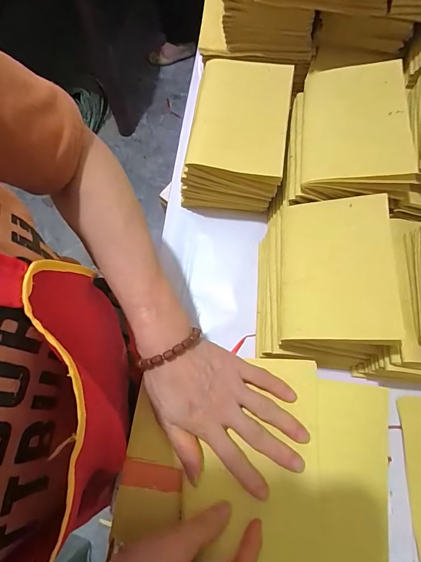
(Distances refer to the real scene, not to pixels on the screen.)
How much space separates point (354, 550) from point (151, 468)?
0.17 meters

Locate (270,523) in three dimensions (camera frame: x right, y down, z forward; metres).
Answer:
(0.049, 0.195, 0.277)

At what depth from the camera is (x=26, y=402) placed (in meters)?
0.18

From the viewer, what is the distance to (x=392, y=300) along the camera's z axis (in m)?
0.33

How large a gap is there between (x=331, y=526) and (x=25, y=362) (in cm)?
26.5

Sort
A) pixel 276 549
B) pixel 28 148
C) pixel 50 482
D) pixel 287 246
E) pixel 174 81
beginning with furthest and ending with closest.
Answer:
pixel 174 81 → pixel 287 246 → pixel 276 549 → pixel 28 148 → pixel 50 482

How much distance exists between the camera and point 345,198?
37.8 centimetres

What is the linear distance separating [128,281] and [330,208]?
23.7cm

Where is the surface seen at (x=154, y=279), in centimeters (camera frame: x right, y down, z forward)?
(-4.8, -0.1, 29.5)

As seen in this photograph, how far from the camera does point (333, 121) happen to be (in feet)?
1.57

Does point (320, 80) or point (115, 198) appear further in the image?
point (320, 80)

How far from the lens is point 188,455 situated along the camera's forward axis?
28.1 centimetres

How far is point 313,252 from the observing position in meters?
0.37

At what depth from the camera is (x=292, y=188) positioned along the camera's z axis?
0.39 metres

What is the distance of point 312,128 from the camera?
0.50 meters

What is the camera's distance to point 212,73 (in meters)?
0.47

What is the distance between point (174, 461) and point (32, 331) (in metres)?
0.19

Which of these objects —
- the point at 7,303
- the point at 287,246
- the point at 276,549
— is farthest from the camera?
the point at 287,246

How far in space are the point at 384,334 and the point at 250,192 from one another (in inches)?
8.89

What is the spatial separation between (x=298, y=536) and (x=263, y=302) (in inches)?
8.94

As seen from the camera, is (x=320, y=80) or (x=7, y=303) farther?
(x=320, y=80)

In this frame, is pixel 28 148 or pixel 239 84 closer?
pixel 28 148

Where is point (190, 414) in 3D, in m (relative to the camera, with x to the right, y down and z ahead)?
(-0.017, 0.111, 0.285)
